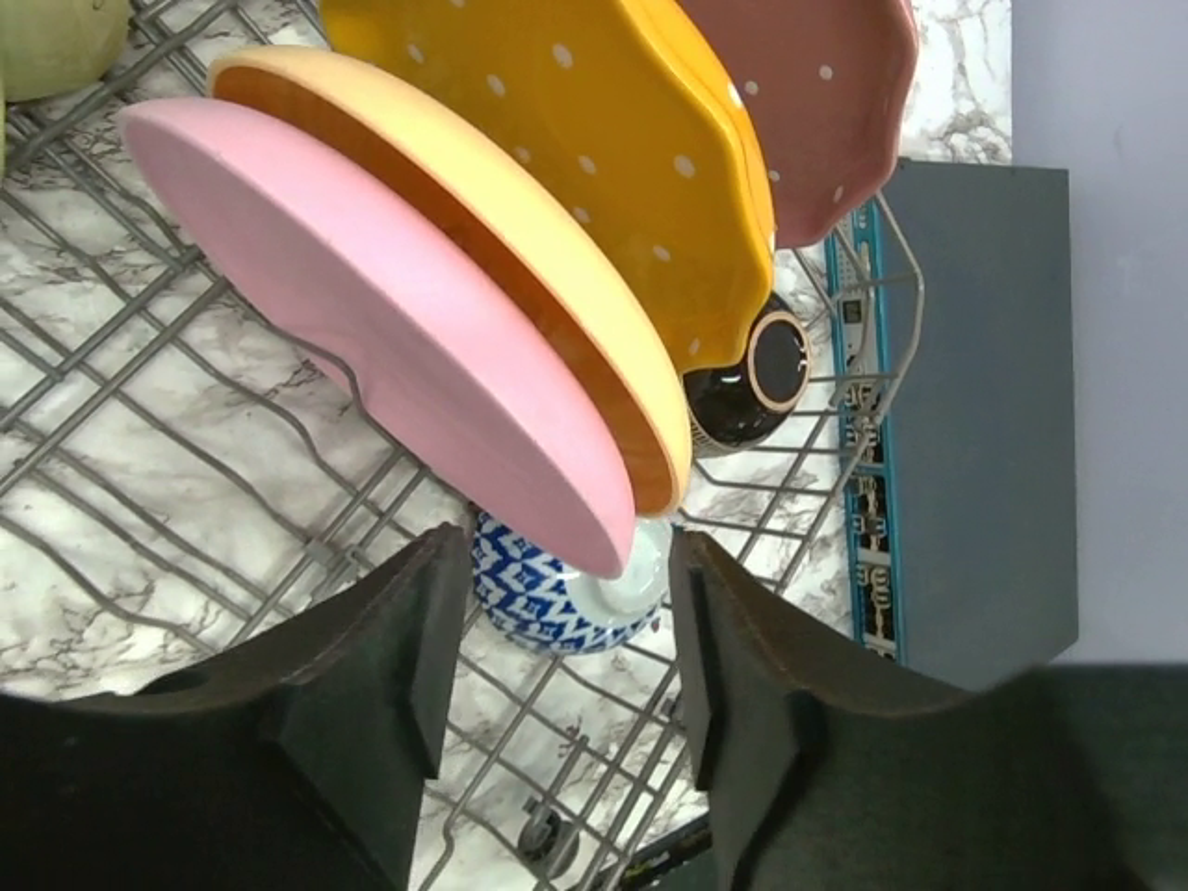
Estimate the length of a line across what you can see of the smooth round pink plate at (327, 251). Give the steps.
Real size ≈ 15.6 cm
Opposite edges: (166, 98), (632, 534)
Size in pixels = √((632 − 166)² + (534 − 98)²) = 638 px
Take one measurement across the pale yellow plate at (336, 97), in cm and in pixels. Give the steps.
Real size ≈ 14.7 cm
Opposite edges: (282, 47), (691, 449)
Size in pixels = √((691 − 282)² + (449 − 47)²) = 573 px
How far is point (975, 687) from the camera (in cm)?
59.3
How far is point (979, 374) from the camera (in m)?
0.567
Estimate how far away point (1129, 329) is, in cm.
63.9
